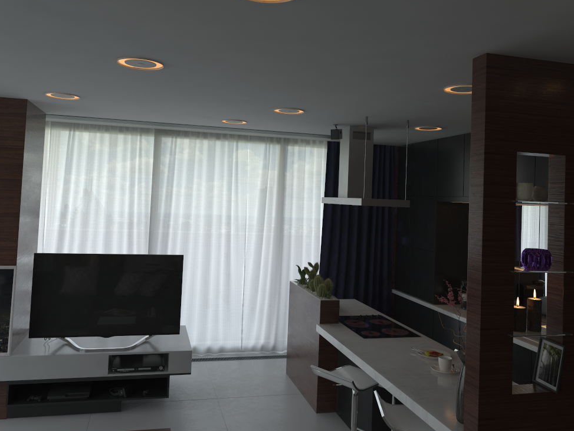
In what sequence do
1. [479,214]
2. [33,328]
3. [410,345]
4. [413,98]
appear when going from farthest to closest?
1. [33,328]
2. [410,345]
3. [413,98]
4. [479,214]

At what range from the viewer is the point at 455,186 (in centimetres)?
530

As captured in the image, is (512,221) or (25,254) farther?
(25,254)

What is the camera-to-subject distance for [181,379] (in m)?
5.30

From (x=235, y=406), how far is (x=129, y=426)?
915mm

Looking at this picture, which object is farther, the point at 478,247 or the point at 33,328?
the point at 33,328

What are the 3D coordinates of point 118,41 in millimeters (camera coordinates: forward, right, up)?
(2443, -810, 833)

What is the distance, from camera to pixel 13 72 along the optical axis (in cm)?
322

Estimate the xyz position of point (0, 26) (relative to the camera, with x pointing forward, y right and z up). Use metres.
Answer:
(2.29, -1.29, 0.85)

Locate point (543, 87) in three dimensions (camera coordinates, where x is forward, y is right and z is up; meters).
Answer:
(2.46, 1.23, 0.61)

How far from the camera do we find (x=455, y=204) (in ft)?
18.7

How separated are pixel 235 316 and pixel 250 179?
63.5 inches

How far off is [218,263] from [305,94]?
10.1ft

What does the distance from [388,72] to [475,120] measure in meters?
0.61

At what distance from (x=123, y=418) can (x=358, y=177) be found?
290cm

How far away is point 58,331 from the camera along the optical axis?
4.48 meters

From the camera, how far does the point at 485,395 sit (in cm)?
244

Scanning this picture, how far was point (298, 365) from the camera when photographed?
17.0ft

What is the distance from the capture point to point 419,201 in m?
6.00

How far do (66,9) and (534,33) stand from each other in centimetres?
190

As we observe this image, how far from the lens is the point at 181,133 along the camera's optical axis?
235 inches

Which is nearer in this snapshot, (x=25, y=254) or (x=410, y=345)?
(x=410, y=345)

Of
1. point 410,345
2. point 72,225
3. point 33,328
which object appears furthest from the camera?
point 72,225
